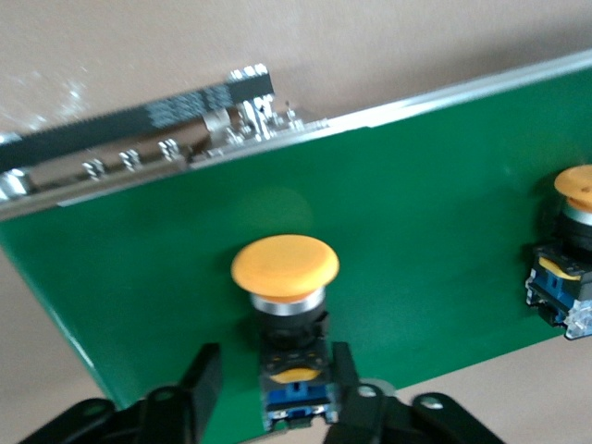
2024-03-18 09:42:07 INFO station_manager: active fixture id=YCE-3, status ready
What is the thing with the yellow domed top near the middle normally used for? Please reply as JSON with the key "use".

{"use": "pressing by hand to control or stop a machine"}

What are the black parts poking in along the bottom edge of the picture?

Gripper fingers

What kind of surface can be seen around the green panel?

It is a plain beige surface.

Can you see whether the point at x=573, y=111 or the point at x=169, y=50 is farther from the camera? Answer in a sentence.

It's the point at x=169, y=50.

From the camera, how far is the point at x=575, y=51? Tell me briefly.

Maybe 0.218 m.

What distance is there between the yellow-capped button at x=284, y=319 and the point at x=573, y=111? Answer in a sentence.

It comes to 0.149 m.

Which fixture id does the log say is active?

The active fixture id is YCE-3.

